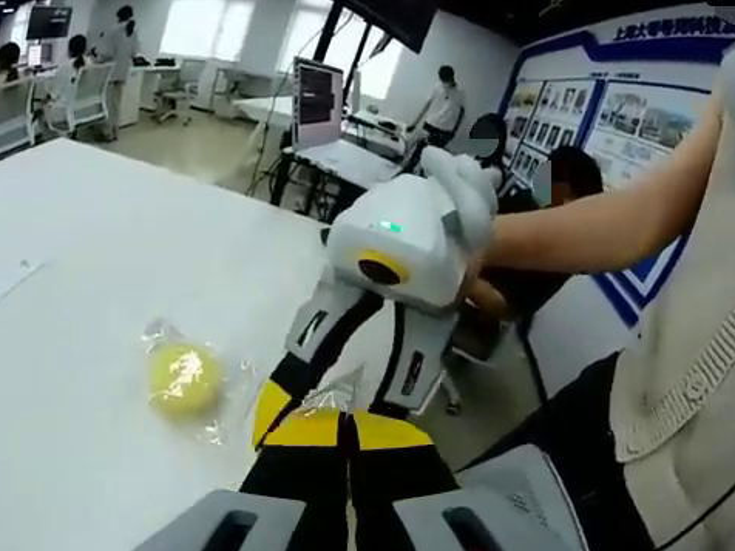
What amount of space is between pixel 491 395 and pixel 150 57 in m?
5.773

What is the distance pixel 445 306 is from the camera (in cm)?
17.9

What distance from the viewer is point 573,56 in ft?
6.675

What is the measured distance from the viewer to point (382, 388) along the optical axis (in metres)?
0.193

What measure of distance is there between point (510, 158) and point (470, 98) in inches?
51.21

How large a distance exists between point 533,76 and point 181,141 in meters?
4.126

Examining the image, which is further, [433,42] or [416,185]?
[433,42]

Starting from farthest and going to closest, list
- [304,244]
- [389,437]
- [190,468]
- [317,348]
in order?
[304,244] > [190,468] > [317,348] > [389,437]

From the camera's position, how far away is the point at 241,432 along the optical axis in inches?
11.72

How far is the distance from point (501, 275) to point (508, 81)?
4.108 meters

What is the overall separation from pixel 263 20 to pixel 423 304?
16.849 feet

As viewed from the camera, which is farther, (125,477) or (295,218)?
(295,218)

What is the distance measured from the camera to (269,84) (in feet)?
12.931

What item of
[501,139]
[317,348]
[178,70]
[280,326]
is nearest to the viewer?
[317,348]

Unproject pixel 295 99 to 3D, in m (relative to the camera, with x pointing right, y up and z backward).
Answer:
(-0.172, 0.431, -0.705)

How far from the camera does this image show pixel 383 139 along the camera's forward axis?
1959 millimetres

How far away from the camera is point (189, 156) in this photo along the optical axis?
2749 mm

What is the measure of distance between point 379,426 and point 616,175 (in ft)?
6.999

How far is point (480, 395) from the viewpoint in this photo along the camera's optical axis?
1.609 meters

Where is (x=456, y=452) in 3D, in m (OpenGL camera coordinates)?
(0.403, -0.790, -1.267)

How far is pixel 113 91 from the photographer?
221.1 cm

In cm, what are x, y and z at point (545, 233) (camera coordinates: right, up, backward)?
(15.2, 3.3, -24.7)
